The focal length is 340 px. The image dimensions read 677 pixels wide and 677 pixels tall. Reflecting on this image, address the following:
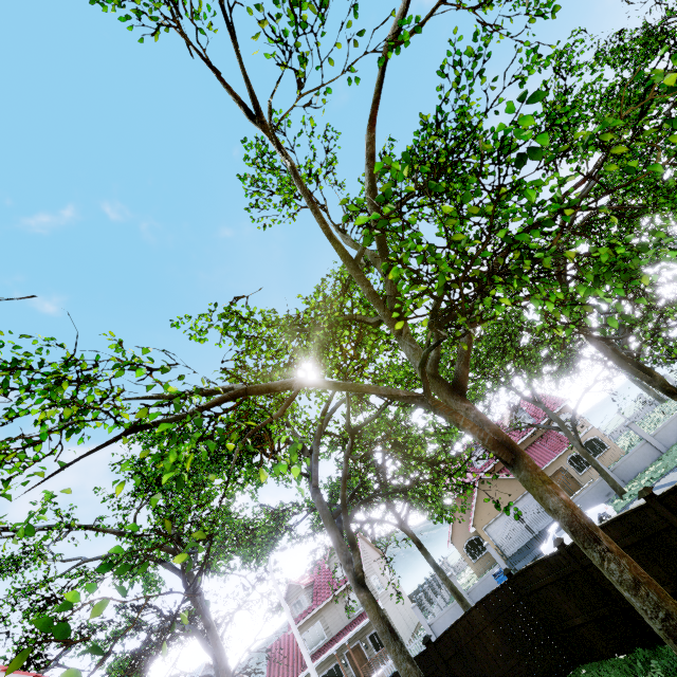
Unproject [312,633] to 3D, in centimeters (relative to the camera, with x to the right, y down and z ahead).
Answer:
(-223, 2540, 2919)

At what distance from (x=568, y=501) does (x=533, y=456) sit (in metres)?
32.6

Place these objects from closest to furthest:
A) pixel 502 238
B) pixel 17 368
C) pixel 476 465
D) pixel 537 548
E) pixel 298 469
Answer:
pixel 298 469, pixel 502 238, pixel 17 368, pixel 537 548, pixel 476 465

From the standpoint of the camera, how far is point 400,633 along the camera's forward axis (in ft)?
89.6

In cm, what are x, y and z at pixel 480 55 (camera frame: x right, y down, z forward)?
(267, -531, 635)

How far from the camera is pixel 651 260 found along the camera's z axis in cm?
1586

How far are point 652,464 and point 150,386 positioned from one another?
96.5 feet

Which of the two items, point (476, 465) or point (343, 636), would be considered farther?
point (476, 465)

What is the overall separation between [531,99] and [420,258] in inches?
59.4

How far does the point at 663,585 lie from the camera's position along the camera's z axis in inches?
295

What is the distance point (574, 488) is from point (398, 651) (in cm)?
2830

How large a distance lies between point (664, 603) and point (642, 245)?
473cm

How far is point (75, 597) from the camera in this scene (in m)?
2.44

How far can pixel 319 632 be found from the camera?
1143 inches

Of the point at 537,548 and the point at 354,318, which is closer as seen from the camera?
the point at 354,318

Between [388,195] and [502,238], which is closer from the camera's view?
[388,195]

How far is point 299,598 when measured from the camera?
101 ft

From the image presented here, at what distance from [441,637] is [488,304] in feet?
38.9

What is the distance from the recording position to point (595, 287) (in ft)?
12.7

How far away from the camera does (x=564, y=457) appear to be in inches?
1230

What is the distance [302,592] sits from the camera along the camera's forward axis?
101 ft

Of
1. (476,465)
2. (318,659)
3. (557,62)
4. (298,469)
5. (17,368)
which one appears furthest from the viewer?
(476,465)

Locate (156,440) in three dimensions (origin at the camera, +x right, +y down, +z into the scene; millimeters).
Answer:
(-9459, 5291, 17547)
